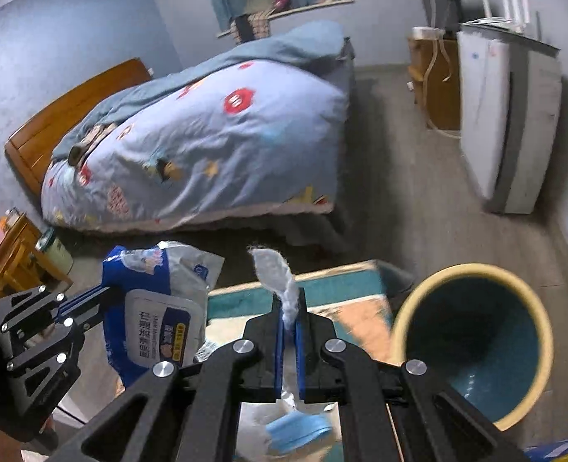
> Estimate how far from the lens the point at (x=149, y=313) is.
Roughly 162 mm from the viewpoint.
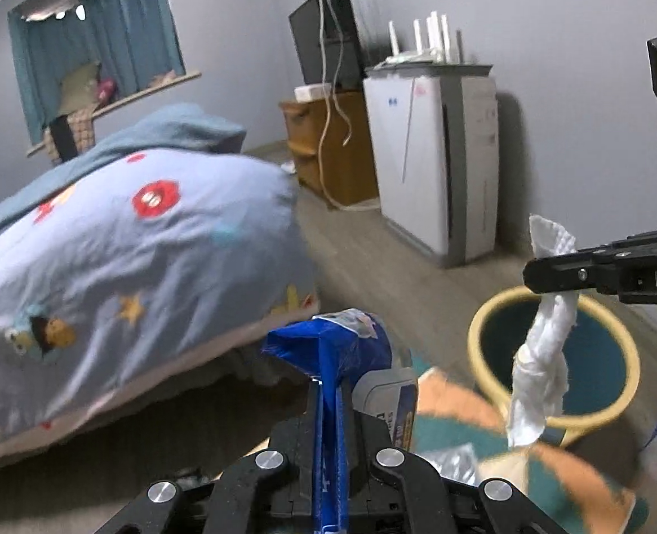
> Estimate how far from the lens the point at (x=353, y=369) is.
Roughly 123 mm from the viewpoint.
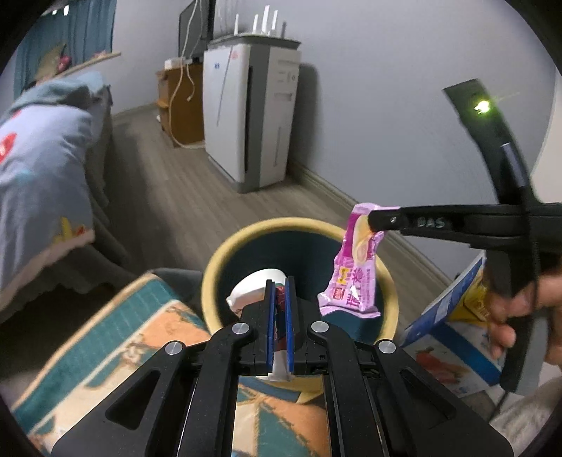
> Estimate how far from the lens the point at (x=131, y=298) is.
Roughly 243 mm from the viewpoint.
